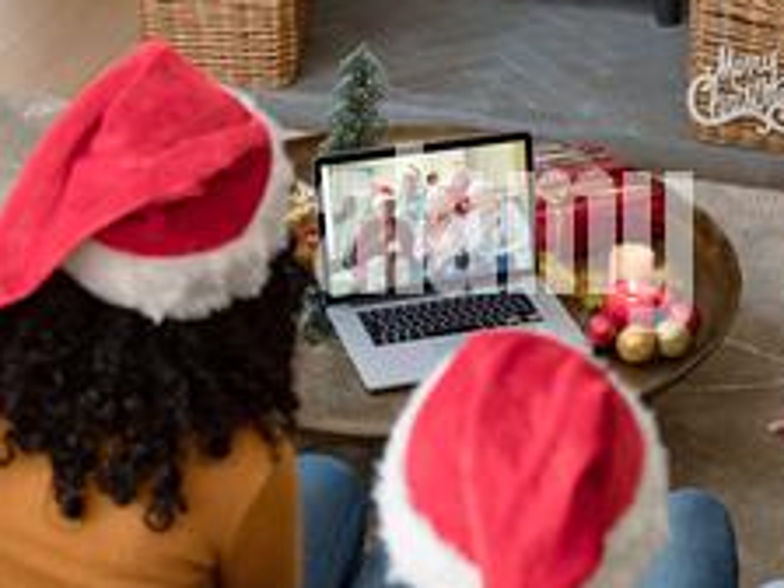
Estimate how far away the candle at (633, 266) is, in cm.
289.8
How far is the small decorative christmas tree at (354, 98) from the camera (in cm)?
293.8
